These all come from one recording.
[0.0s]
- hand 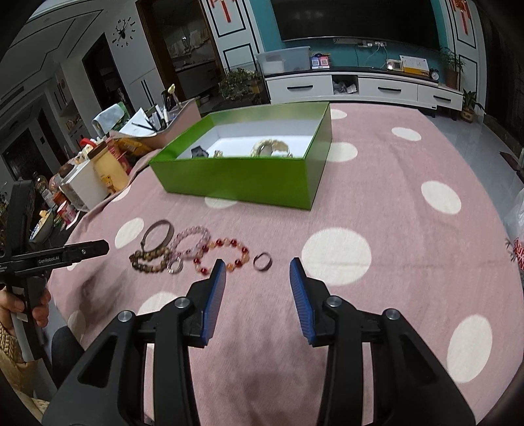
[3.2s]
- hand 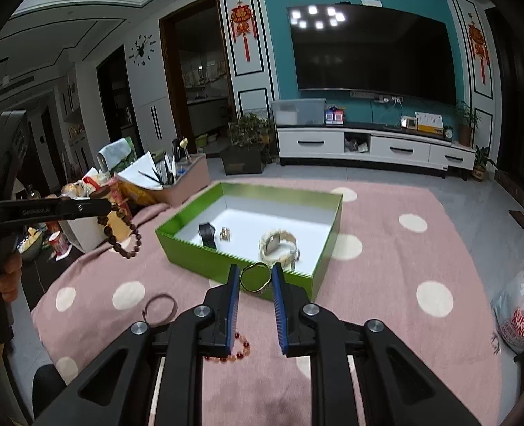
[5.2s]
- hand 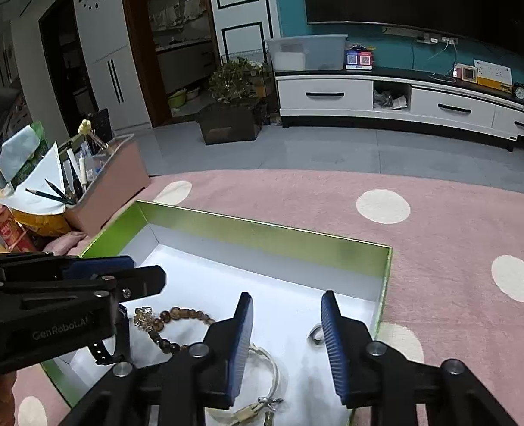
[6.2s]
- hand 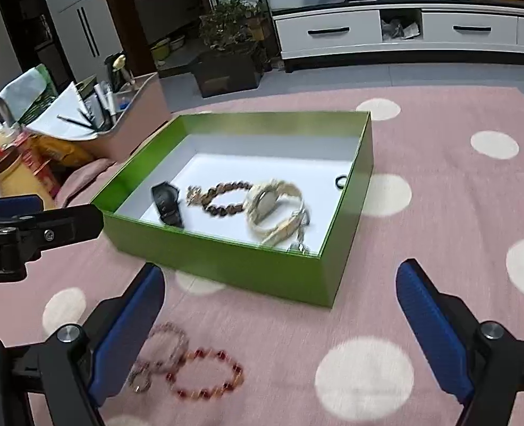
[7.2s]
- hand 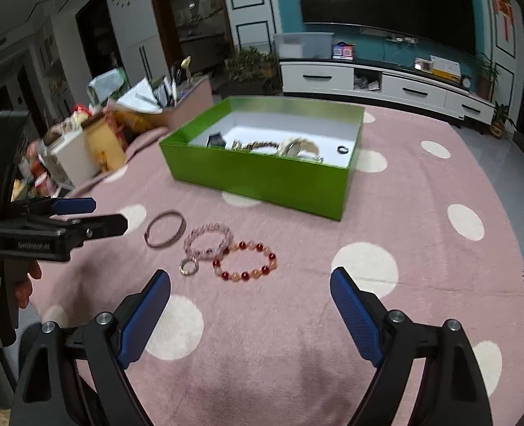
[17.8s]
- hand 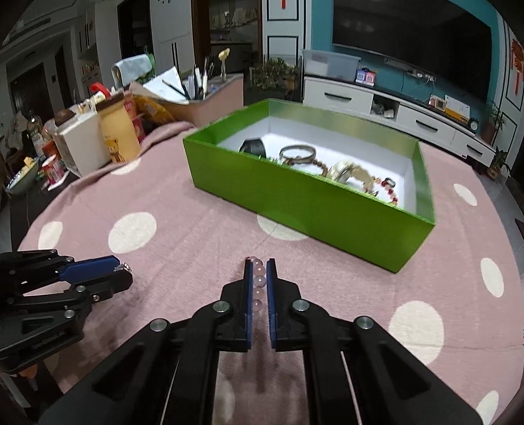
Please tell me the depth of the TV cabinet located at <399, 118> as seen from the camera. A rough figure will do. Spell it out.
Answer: one thousand three hundred forty millimetres
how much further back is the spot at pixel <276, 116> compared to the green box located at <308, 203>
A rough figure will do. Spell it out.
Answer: one hundred seventy-six millimetres
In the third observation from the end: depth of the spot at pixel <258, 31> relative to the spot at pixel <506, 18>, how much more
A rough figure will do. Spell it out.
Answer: six hundred thirty-eight millimetres
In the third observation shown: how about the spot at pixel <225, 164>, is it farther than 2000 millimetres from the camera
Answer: no
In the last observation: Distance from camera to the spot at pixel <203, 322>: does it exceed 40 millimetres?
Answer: yes
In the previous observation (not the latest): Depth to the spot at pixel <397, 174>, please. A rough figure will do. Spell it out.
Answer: three hundred three millimetres
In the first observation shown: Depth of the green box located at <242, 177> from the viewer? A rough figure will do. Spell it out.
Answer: two hundred forty-three millimetres
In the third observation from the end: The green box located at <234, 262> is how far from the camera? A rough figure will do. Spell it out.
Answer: two hundred sixty-four millimetres
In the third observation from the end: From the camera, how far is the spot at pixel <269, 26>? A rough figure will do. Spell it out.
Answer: one thousand eight hundred forty-seven millimetres
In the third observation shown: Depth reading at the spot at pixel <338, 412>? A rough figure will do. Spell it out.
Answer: one hundred forty-six millimetres
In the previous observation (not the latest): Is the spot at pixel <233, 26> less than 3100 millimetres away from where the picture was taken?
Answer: yes
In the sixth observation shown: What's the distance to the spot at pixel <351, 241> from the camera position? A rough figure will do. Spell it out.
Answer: one hundred eighty-two millimetres
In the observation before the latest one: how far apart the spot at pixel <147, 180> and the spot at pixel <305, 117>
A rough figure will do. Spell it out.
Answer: three hundred thirteen millimetres
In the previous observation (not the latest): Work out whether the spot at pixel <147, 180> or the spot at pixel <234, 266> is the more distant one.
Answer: the spot at pixel <147, 180>
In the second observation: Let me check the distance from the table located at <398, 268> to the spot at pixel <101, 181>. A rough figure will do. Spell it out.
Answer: eight hundred ninety millimetres
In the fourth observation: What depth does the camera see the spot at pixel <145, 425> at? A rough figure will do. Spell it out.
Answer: two hundred eighteen millimetres
